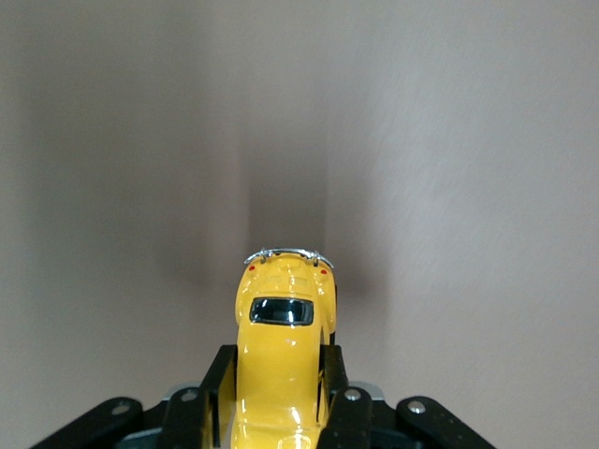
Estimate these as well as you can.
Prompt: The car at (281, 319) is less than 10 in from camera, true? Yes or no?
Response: Yes.

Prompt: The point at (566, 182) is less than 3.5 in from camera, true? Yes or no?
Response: No.

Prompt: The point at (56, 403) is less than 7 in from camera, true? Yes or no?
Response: No.

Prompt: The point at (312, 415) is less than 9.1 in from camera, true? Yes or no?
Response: Yes.

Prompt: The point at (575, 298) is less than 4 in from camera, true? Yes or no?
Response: No.

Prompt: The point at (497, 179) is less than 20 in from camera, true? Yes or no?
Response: Yes.

